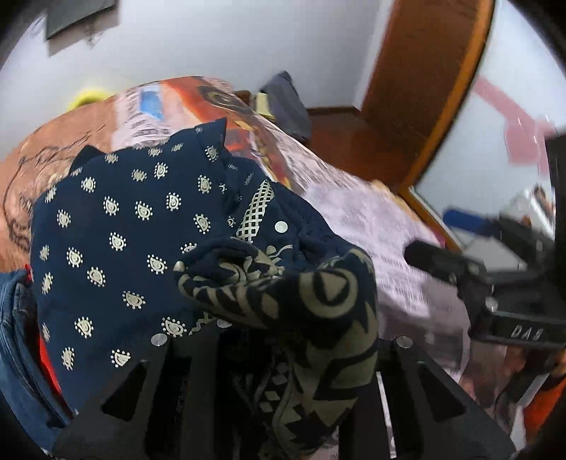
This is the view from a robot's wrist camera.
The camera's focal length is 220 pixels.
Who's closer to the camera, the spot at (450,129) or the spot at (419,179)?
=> The spot at (450,129)
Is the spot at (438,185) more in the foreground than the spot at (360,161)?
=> Yes
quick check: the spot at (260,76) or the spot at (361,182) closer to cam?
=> The spot at (361,182)
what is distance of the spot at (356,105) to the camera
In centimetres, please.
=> 176.9 cm
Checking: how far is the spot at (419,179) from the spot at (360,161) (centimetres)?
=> 42.9 cm
